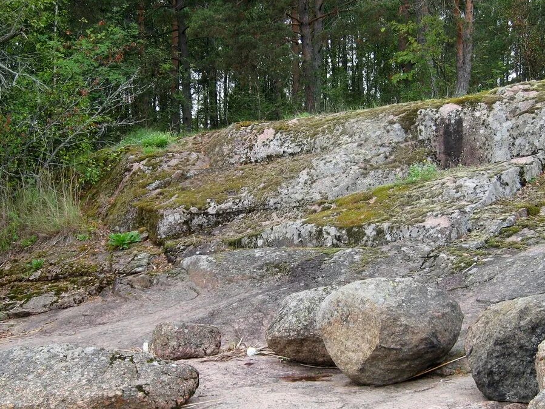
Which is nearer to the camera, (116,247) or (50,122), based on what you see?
(116,247)

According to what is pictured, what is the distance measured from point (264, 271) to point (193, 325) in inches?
59.1

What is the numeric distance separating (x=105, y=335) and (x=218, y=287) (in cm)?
122

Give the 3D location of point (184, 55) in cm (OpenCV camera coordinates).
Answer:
(-273, -464, 2002)

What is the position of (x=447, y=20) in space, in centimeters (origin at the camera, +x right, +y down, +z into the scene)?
(579, -607, 2077)

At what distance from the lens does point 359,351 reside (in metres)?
3.75

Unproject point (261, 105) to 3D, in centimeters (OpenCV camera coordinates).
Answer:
(-35, -324, 2080)

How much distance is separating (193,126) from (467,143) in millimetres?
15188

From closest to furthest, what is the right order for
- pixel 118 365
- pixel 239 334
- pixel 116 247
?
pixel 118 365, pixel 239 334, pixel 116 247

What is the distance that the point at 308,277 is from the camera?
6147 millimetres

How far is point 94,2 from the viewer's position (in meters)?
17.7

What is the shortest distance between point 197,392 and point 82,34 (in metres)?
15.1

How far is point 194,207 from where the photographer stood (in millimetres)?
8352

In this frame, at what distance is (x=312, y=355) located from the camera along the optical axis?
4.53 metres

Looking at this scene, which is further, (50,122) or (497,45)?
(497,45)

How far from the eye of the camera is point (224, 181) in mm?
8950

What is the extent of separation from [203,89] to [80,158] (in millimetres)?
15400

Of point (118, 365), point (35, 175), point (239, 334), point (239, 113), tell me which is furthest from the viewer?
point (239, 113)

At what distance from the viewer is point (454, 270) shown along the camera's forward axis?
17.9ft

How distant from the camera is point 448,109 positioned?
25.9 feet

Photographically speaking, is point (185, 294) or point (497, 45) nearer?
point (185, 294)

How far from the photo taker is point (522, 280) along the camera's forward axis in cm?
487

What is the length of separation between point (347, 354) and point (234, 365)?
117 centimetres
